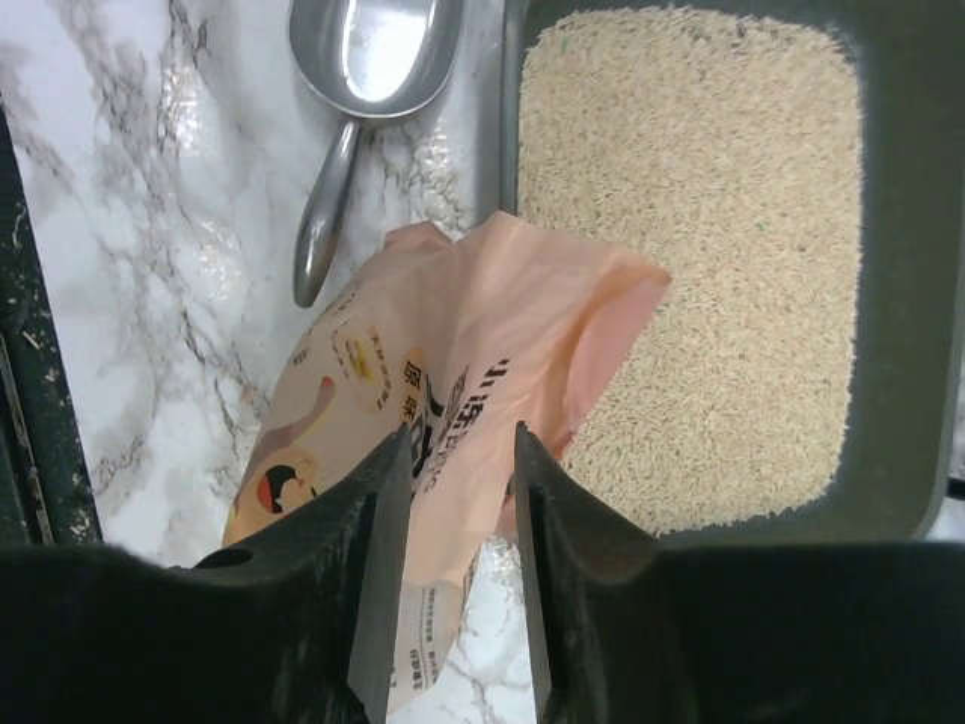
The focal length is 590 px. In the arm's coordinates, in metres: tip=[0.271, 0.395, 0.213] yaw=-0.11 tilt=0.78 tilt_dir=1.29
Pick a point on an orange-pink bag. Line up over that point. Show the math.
Orange-pink bag: pixel (460, 340)
Where the gripper would land: (446, 413)
Gap right in the picture ≈ 0.003 m
Gap up in the picture ≈ 0.024 m
Picture right, in the arm's axes = (cos(yaw), sin(yaw)) = (cos(-0.11), sin(-0.11)) = (0.994, -0.110)
Picture up, in the arm's axes = (-sin(yaw), cos(yaw)) = (0.110, 0.994)
Move = gap right · picture right + gap up · picture up = 0.003 · (0.994, -0.110) + 0.024 · (0.110, 0.994) = (0.006, 0.024) m
New position = tip + move = (0.271, 0.395) + (0.006, 0.024) = (0.277, 0.419) m
Distance to move = √(0.006² + 0.024²) = 0.025 m
Already lined up (within 0.02 m)? 0.025 ≥ 0.02, so no
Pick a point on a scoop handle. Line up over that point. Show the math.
Scoop handle: pixel (320, 227)
Where the gripper would land: (446, 413)
Gap right in the picture ≈ -0.048 m
Gap up in the picture ≈ 0.071 m
Picture right, in the arm's axes = (cos(yaw), sin(yaw)) = (cos(-0.11), sin(-0.11)) = (0.994, -0.110)
Picture up, in the arm's axes = (-sin(yaw), cos(yaw)) = (0.110, 0.994)
Move = gap right · picture right + gap up · picture up = -0.048 · (0.994, -0.110) + 0.071 · (0.110, 0.994) = (-0.040, 0.076) m
New position = tip + move = (0.271, 0.395) + (-0.040, 0.076) = (0.231, 0.471) m
Distance to move = √((-0.040)² + 0.076²) = 0.086 m
Already lined up (within 0.02 m)? 0.086 ≥ 0.02, so no
